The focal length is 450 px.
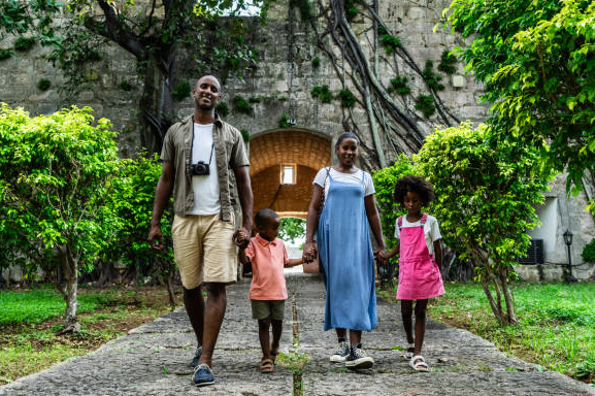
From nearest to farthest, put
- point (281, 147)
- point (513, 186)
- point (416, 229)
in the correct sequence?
point (416, 229)
point (513, 186)
point (281, 147)

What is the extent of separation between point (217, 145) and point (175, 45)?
700cm

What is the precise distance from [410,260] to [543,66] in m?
1.36

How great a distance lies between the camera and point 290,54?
1022 centimetres

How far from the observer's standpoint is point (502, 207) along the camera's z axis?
408 cm

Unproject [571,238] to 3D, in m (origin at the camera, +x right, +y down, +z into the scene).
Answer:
(6.01, 0.89, 9.88)

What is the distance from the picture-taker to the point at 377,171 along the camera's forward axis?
366 inches

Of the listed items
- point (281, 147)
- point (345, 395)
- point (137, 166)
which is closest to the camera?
point (345, 395)

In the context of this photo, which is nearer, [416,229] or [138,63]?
[416,229]

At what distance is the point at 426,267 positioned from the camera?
2.89m

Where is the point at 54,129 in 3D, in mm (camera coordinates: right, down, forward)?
(-2134, -601, 4007)

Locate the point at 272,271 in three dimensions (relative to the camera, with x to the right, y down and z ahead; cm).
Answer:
(-14, 43, 265)

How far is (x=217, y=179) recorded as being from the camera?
2.61 metres

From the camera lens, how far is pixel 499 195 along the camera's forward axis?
13.6 feet

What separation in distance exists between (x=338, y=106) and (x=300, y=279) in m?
4.79

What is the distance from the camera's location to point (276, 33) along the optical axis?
10.3 m

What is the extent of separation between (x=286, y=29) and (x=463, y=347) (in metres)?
8.72

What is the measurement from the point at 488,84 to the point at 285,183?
49.3ft

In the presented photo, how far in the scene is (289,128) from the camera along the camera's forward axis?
10074mm

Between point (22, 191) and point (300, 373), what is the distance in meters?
3.08

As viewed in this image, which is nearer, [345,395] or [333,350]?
[345,395]

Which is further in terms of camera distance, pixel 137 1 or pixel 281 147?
pixel 281 147

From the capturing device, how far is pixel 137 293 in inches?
313
